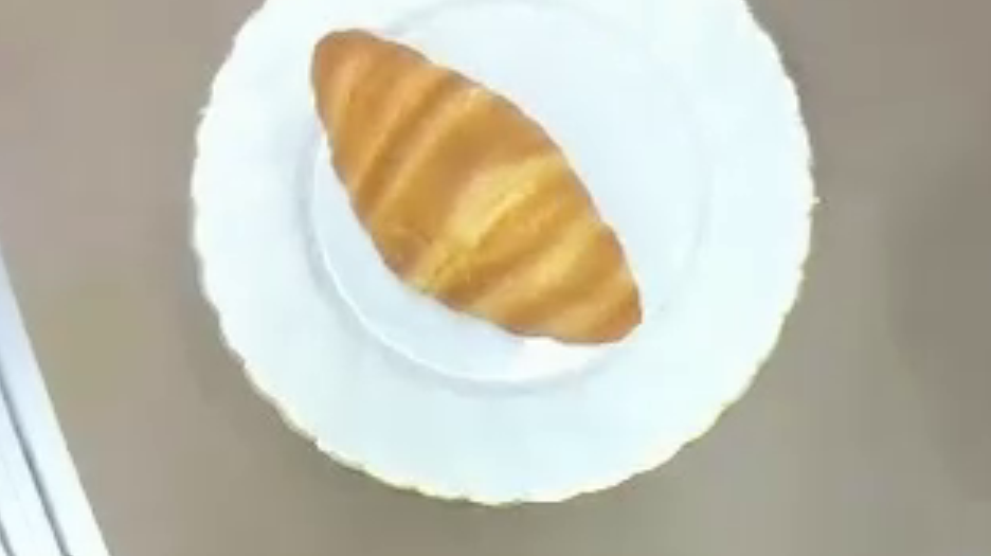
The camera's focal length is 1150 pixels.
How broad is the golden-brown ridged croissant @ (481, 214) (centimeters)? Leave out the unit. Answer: 6.7
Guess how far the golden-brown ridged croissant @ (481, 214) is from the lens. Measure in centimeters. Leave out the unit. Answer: 36.5
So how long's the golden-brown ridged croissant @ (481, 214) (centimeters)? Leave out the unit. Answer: 12.6
